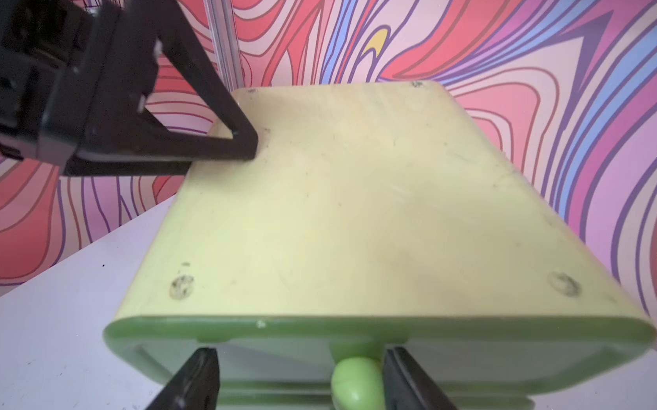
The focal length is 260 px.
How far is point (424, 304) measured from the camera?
0.301 feet

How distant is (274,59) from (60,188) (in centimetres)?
40.9

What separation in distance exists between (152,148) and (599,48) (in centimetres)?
38.1

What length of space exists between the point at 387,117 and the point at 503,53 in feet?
0.720

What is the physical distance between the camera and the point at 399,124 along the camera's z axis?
0.593 feet

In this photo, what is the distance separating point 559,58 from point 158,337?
1.299 feet

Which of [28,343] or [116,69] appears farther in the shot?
[28,343]

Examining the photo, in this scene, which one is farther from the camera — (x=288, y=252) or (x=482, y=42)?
(x=482, y=42)

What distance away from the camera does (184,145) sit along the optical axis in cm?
11.8

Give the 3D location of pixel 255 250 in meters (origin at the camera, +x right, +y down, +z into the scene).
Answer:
(-0.031, 0.018, 0.107)

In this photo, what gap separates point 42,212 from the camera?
367mm

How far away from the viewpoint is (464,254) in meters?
0.111

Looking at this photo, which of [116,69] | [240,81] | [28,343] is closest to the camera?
[116,69]

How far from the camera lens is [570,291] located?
9.8cm

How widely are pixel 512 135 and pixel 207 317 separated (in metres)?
0.380

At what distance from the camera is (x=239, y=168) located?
0.474 feet

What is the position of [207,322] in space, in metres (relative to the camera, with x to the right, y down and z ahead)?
(-0.041, 0.037, 0.085)

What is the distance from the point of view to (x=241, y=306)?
0.089 m

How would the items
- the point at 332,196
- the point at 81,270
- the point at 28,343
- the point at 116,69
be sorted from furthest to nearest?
the point at 81,270, the point at 28,343, the point at 332,196, the point at 116,69

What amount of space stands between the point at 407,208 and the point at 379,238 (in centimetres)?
2.4

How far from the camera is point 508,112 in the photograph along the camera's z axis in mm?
331

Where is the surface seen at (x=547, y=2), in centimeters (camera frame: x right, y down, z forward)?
(20.7, -18.0, 27.7)

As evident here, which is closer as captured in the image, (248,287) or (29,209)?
(248,287)
